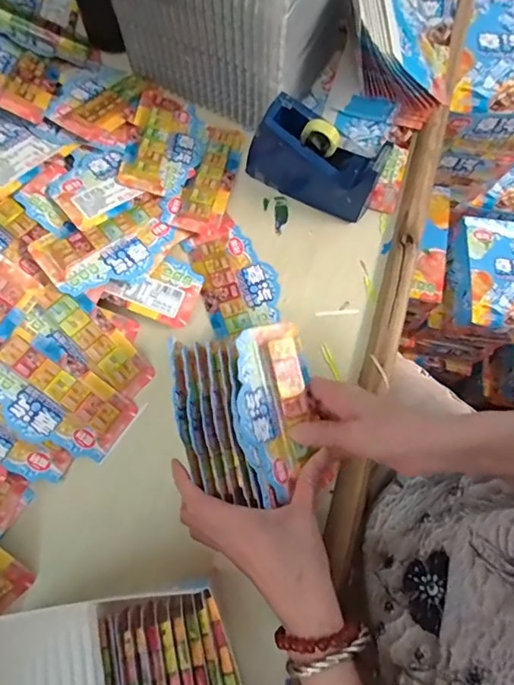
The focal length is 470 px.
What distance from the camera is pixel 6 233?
1.371 ft

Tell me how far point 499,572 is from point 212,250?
0.356 meters

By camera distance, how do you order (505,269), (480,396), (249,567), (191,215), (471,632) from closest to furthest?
(471,632) → (249,567) → (191,215) → (505,269) → (480,396)

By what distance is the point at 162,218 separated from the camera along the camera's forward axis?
0.478 m

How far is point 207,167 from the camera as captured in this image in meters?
0.501

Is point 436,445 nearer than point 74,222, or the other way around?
point 436,445

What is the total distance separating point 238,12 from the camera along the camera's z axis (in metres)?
0.387

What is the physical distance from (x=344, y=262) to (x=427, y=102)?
0.644 feet

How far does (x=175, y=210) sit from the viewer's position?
1.586 ft

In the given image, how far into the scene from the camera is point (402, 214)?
504mm

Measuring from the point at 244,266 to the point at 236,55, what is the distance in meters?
0.204

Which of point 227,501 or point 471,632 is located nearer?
point 471,632

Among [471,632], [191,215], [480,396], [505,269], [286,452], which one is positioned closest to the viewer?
[471,632]

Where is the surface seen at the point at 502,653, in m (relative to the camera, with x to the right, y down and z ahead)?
(0.130, 0.165, 0.268)

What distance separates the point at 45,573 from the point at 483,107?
718mm

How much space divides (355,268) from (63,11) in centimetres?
49.0

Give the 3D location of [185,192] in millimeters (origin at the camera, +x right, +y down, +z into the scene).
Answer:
(-78, -164, 495)

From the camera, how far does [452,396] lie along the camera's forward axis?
534mm

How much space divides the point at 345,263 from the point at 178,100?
0.905 feet

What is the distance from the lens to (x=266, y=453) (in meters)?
0.395

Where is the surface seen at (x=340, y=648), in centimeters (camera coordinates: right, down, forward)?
(5.4, 20.0, 32.2)

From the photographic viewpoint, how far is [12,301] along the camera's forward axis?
0.398m

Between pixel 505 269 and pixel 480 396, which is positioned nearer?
pixel 505 269
